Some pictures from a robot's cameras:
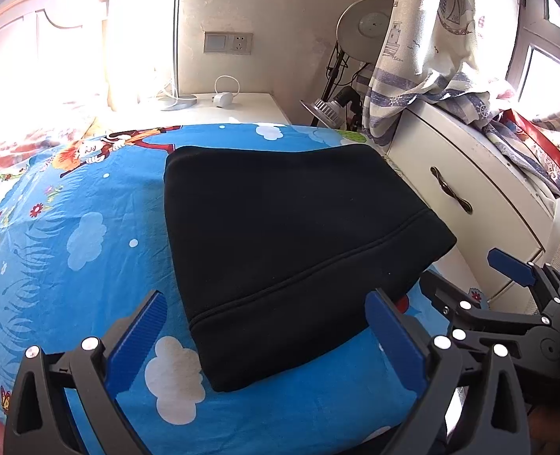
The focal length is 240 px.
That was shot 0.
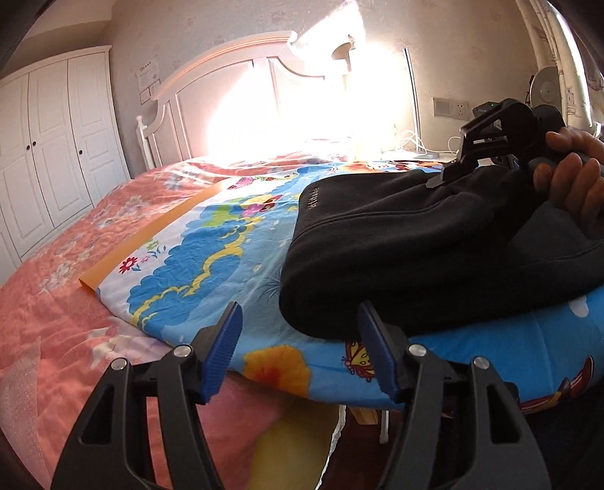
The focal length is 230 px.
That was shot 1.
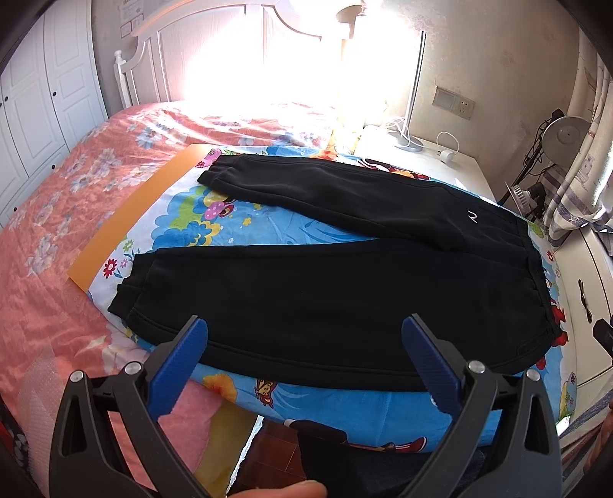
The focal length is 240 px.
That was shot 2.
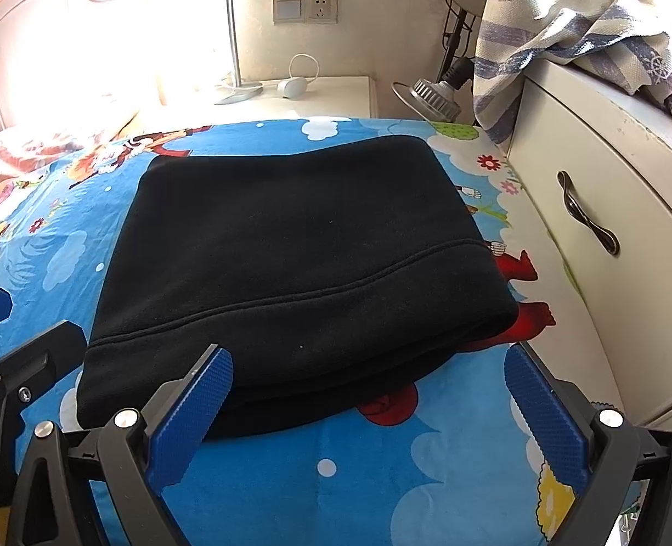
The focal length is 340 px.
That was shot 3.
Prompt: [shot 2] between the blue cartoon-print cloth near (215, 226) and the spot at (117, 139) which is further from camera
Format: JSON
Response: {"estimate": "spot at (117, 139)"}

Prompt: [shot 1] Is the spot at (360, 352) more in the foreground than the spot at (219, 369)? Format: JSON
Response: {"estimate": false}

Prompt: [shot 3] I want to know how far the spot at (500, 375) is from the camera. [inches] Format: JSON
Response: {"estimate_in": 9.1}

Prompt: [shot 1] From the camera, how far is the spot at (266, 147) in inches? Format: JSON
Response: {"estimate_in": 40.7}

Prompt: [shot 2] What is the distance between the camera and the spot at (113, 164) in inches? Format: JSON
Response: {"estimate_in": 25.7}

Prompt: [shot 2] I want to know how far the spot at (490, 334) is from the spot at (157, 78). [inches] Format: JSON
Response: {"estimate_in": 67.3}

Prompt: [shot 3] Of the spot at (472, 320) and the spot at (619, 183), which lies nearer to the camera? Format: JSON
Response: {"estimate": "spot at (472, 320)"}

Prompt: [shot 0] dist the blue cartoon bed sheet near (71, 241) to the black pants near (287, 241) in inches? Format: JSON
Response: {"estimate_in": 11.7}

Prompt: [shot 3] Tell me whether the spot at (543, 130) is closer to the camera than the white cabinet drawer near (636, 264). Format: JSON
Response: {"estimate": false}

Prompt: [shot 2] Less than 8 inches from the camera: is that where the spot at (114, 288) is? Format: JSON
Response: {"estimate": false}

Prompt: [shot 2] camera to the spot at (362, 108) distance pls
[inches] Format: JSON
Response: {"estimate_in": 32.5}

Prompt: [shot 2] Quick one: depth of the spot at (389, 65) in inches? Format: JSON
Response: {"estimate_in": 25.5}

